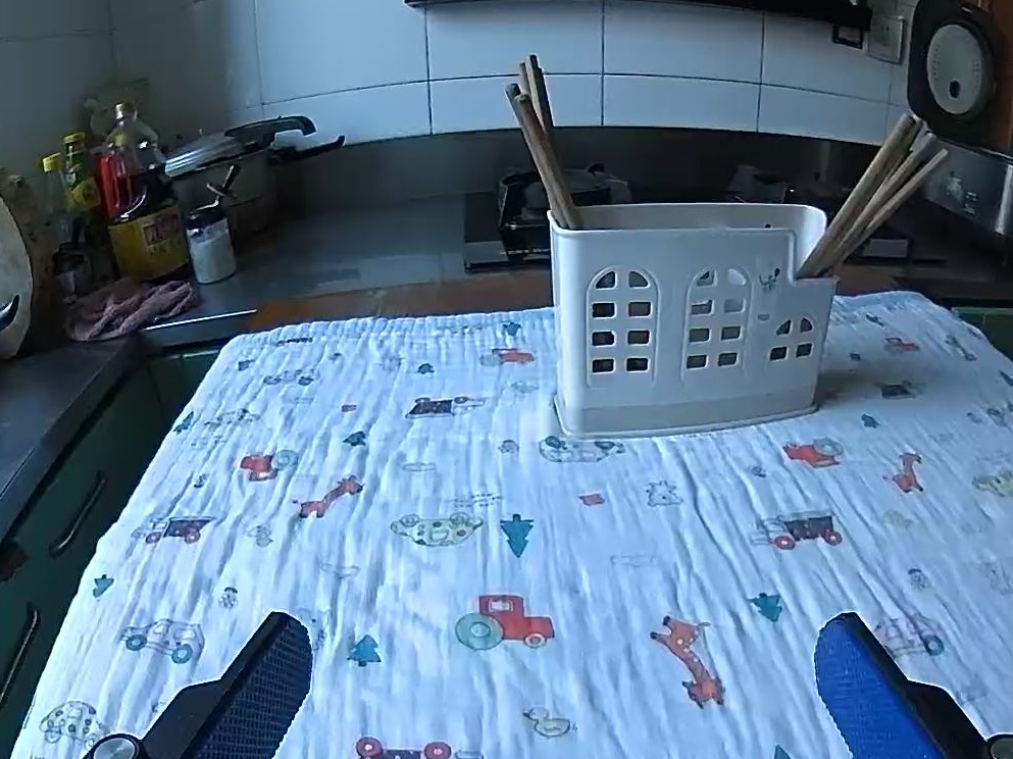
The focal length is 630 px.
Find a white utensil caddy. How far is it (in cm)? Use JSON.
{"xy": [689, 320], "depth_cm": 38.3}
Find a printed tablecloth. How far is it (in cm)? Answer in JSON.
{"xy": [558, 600], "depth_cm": 30.5}
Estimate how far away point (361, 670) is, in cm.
26.8
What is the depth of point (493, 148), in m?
1.090
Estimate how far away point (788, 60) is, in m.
1.060
